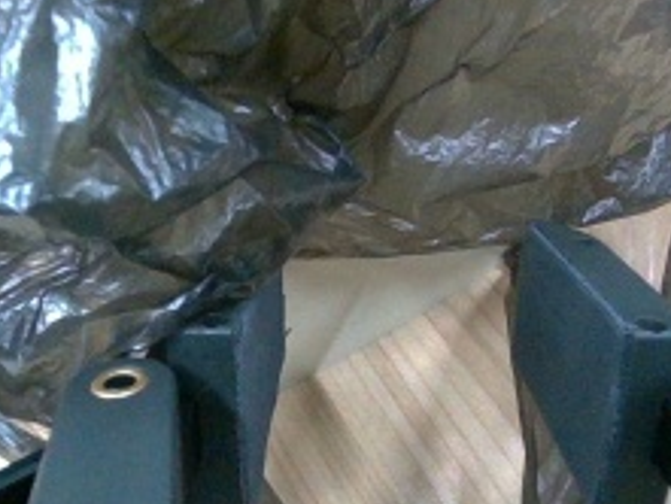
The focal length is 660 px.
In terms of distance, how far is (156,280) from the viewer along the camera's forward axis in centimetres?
7.3

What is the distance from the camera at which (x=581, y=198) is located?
0.102m

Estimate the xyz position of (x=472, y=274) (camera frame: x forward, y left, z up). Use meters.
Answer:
(0.179, -0.037, -0.006)

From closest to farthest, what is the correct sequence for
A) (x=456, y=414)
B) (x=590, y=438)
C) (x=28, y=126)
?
1. (x=28, y=126)
2. (x=590, y=438)
3. (x=456, y=414)

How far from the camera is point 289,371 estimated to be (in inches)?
6.51

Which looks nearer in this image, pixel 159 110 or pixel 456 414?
pixel 159 110

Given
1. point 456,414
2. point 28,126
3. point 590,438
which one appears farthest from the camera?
point 456,414

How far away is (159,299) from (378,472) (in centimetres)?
9.8

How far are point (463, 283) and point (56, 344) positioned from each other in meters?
0.122

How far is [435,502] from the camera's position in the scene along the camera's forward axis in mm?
150

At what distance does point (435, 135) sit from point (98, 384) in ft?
0.174

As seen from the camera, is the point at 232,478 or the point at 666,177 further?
the point at 666,177

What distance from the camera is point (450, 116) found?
8.9 cm

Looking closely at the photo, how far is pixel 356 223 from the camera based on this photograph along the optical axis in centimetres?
9.6

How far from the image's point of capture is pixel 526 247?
98mm

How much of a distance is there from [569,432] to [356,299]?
3.54 inches

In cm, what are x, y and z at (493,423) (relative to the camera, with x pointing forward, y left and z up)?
(15.8, -3.8, -4.1)

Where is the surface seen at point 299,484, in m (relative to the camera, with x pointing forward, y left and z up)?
(0.154, 0.008, -0.054)

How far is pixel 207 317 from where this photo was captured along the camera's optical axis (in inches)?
2.96

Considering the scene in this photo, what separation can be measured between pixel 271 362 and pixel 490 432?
0.084 m

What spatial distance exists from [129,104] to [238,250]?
0.020 metres

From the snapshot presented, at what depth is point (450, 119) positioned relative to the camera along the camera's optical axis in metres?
0.089
